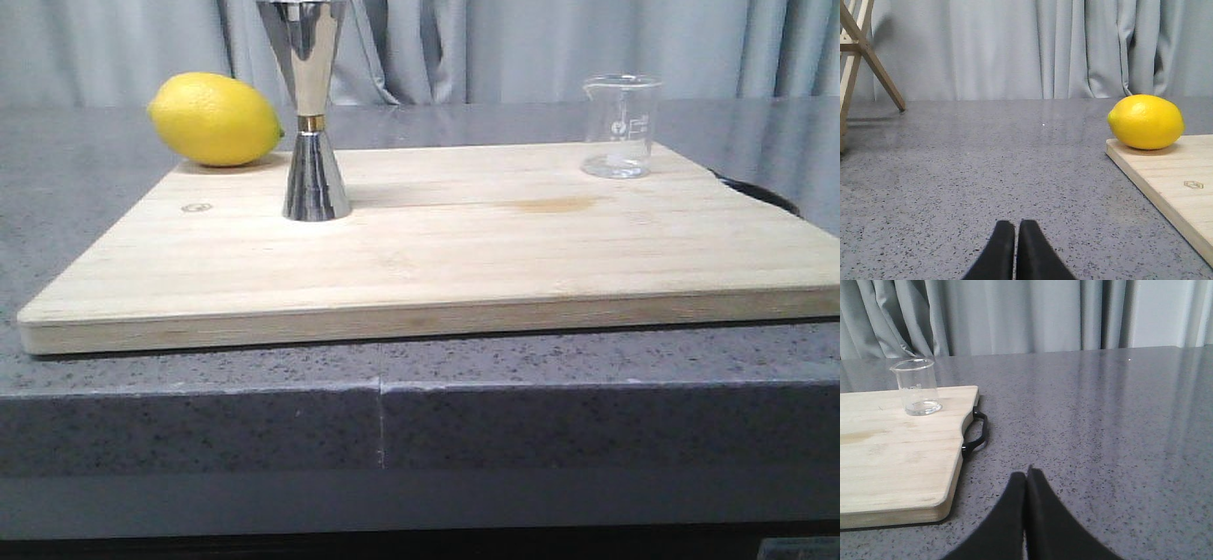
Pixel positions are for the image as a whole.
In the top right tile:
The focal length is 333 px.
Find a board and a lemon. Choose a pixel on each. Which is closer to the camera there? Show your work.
Board: at (1188, 197), depth ≈ 30.0 cm
Lemon: at (1145, 121), depth ≈ 37.0 cm
Compare the depths: 30.0 < 37.0
Answer: board
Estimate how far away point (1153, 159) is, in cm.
37.8
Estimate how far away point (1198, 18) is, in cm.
73.5
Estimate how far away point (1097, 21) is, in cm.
69.6
